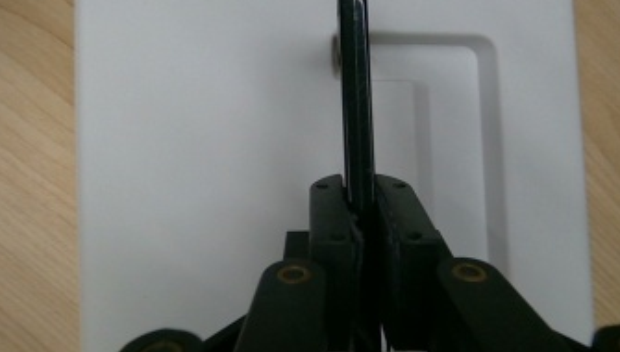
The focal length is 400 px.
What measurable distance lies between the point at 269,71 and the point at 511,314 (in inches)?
4.14

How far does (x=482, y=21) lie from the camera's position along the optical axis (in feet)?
0.467

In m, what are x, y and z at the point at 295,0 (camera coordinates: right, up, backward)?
(-0.005, 0.060, -0.138)

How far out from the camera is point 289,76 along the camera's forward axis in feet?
0.448

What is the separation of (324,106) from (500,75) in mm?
66

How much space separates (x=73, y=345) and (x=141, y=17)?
0.118 meters

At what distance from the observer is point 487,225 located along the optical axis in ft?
0.467

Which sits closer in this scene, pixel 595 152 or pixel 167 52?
pixel 167 52

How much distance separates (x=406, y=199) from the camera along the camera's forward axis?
0.090m

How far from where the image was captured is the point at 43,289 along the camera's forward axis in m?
0.149

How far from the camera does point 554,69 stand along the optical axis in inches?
5.65

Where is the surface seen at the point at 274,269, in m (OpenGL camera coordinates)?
(-0.006, -0.017, -0.072)

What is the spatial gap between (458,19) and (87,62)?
12.5 centimetres

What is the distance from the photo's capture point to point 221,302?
0.419ft

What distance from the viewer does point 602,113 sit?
0.565ft

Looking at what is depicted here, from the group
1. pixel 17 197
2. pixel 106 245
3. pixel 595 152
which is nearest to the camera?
pixel 106 245

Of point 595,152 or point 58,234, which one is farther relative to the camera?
point 595,152

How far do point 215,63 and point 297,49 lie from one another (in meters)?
0.028

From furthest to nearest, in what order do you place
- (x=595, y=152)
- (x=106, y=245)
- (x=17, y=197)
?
(x=595, y=152), (x=17, y=197), (x=106, y=245)

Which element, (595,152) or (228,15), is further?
(595,152)

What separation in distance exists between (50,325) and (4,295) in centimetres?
1.9

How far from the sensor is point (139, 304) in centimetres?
12.6

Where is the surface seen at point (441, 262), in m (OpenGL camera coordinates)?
(0.024, -0.016, -0.073)
